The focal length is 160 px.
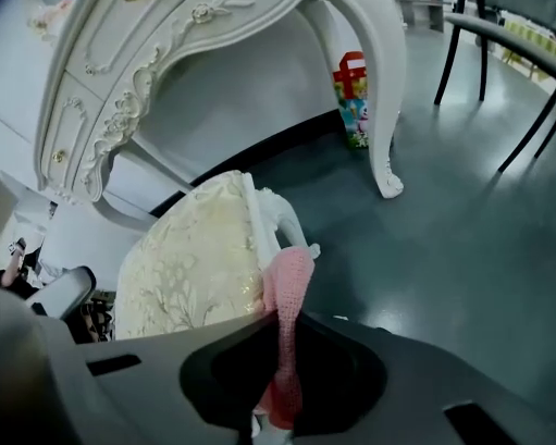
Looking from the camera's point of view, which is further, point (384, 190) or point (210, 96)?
point (210, 96)

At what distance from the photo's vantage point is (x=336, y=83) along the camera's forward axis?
0.395 metres

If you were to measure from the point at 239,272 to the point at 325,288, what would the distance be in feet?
1.329

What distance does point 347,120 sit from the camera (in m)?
0.499

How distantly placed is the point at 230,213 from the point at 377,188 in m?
0.524

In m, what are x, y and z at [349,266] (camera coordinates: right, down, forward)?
(0.212, 0.128, 0.446)

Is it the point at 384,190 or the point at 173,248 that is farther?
the point at 384,190

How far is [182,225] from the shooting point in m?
0.170

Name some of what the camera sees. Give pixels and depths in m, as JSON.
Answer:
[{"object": "pink cloth", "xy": [288, 279], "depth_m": 0.103}]

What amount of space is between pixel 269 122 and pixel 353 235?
0.598 m

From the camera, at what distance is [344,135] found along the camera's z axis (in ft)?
2.178

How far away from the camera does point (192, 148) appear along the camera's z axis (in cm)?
75.9

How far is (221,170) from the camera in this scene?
89.8cm

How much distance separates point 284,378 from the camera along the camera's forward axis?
0.282 ft

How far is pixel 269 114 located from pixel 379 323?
856 mm

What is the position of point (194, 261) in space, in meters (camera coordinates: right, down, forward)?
(-0.076, 0.035, 0.138)

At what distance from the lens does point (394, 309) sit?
33.6 centimetres

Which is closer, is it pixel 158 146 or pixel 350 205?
pixel 350 205
